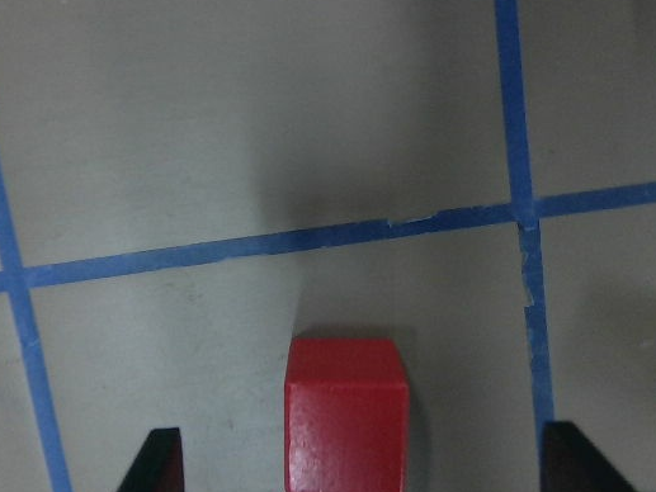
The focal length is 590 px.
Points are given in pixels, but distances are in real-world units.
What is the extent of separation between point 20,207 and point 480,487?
0.847 feet

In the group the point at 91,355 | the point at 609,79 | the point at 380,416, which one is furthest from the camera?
the point at 91,355

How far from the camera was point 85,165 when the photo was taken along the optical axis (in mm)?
262

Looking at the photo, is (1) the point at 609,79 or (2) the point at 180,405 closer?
(1) the point at 609,79

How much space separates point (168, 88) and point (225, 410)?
0.506 feet

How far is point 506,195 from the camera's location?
269mm

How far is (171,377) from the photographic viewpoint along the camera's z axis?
283 millimetres

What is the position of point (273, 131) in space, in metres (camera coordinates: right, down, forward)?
(-0.024, -0.051, 0.261)

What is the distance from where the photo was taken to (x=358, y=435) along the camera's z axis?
23.8 cm

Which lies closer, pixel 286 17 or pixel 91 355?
pixel 286 17

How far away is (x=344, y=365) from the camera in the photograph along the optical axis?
250 millimetres

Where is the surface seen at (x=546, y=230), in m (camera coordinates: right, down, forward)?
(0.100, -0.007, 0.273)

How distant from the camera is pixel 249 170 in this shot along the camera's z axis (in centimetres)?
26.4

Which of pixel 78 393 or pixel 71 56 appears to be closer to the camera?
pixel 71 56

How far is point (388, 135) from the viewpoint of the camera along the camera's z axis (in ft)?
0.860

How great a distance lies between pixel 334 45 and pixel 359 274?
0.104m

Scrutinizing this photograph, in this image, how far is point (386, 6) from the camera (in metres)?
0.251

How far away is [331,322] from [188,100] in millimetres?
121

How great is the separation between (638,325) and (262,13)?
22.6cm

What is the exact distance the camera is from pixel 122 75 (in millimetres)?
254

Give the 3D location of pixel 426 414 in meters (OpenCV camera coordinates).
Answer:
(0.048, 0.081, 0.290)

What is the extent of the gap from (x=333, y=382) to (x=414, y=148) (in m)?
0.108

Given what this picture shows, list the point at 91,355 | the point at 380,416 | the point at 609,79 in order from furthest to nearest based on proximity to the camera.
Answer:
the point at 91,355
the point at 609,79
the point at 380,416
